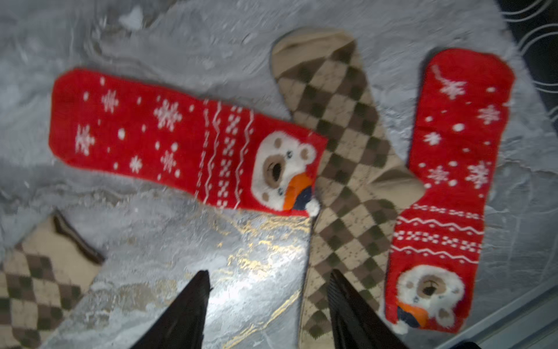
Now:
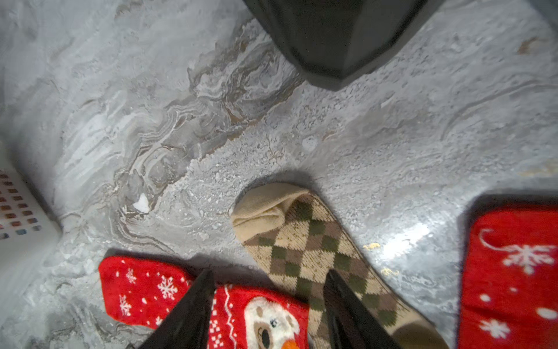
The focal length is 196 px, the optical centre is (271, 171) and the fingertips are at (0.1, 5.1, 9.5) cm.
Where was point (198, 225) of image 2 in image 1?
[204, 52]
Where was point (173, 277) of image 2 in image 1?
[178, 103]
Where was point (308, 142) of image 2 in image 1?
out of view
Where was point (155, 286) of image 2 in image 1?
[150, 112]
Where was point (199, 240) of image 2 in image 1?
[201, 69]
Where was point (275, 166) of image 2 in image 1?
[298, 4]
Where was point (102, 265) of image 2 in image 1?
[60, 84]
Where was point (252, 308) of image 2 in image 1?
[271, 139]
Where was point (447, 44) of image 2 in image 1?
out of view
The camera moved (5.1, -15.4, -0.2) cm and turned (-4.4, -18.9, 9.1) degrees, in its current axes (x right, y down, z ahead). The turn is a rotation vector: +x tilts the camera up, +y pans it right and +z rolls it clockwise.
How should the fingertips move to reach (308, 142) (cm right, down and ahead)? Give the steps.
In image 1: out of view, so can't triangulate
Estimated depth ~ 14.2 cm
Right of the camera = (x - centre x) * depth / focal length = (308 - 271) * 14.2 / 196 = 2.7 cm
Down from the camera = (y - centre y) * depth / focal length = (142 - 171) * 14.2 / 196 = -2.1 cm
From the fingertips = (right, down, depth) - fingertips = (2.7, -2.1, 14.2) - (0.1, 5.1, 9.5) = (2.6, -7.2, 4.7) cm
Is that point where the fingertips would close? no
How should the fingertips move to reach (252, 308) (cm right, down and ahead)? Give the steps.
In image 1: (271, 139)
Lens distortion: small
With the camera's turn undone = (271, 139) rotated by (4.4, 18.9, -9.1) degrees = (332, 116)
Parallax in y = 116 - 308 = -192 px
Pixels from centre = 116 - 171 = -55 px
Depth = (focal length * move down - pixels from centre * move ahead) / parallax = (196 * (-15.4) - (-55) * (-0.2)) / (-192) = (-3018.4 - 11) / (-192) = -3029.4 / (-192) = 15.8 cm
Right of the camera ~ -1.5 cm
Down from the camera ~ 10.3 cm
From the fingertips = (right, down, depth) - fingertips = (-1.5, 10.3, 15.8) - (0.1, 5.1, 9.5) = (-1.6, 5.2, 6.3) cm
Is that point where the fingertips would close? no
